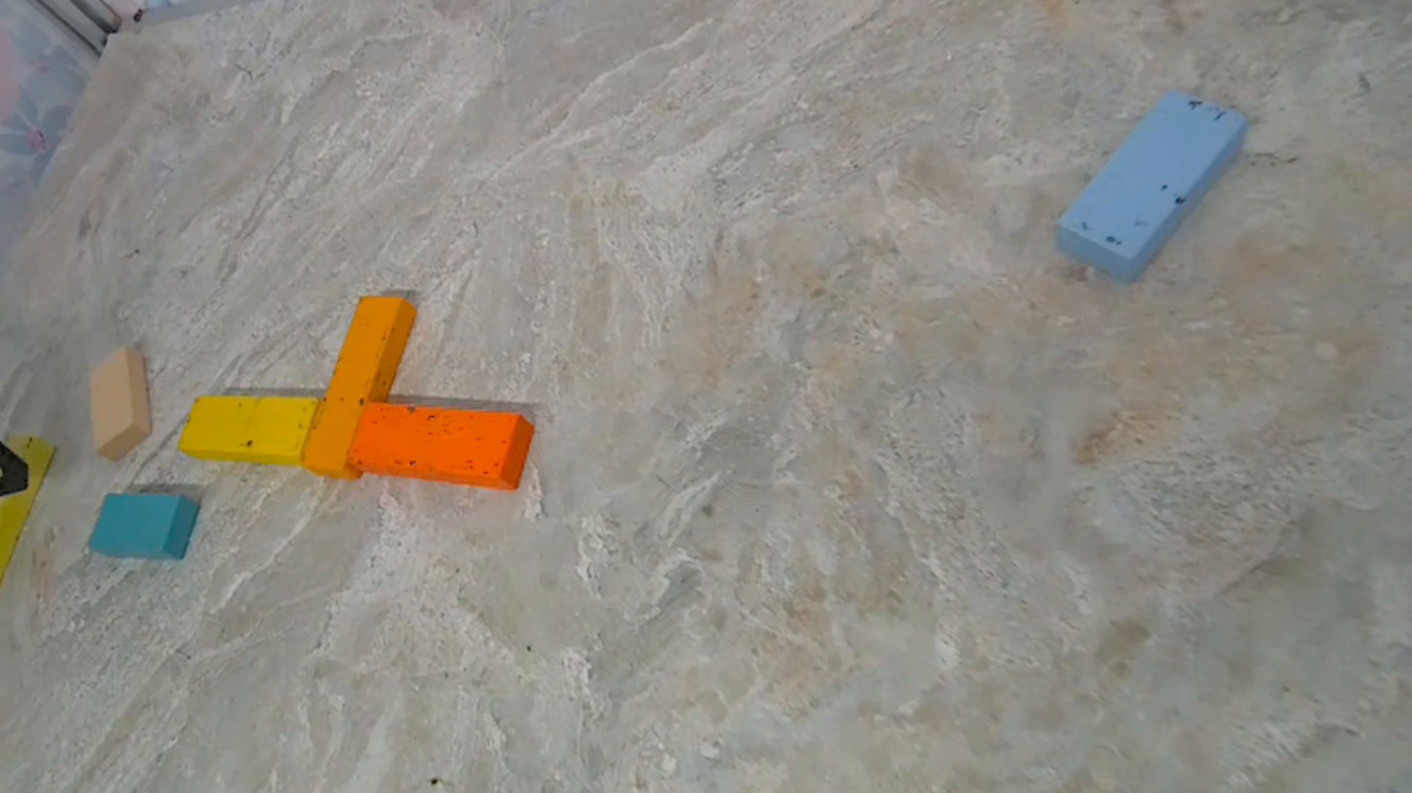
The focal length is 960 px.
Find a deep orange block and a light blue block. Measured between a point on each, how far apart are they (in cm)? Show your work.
Deep orange block: pixel (468, 448), depth ≈ 42.0 cm
Light blue block: pixel (1177, 155), depth ≈ 33.5 cm
Offset in the image plane ≈ 27.7 cm
Depth offset = 42.0 − 33.5 = 8.5 cm
Distance = √(offset in the image plane² + depth offset²) = √(27.7² + 8.5²) = 29.0 cm
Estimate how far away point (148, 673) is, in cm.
47.0
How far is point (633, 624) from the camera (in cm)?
37.0
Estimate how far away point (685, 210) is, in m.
0.440
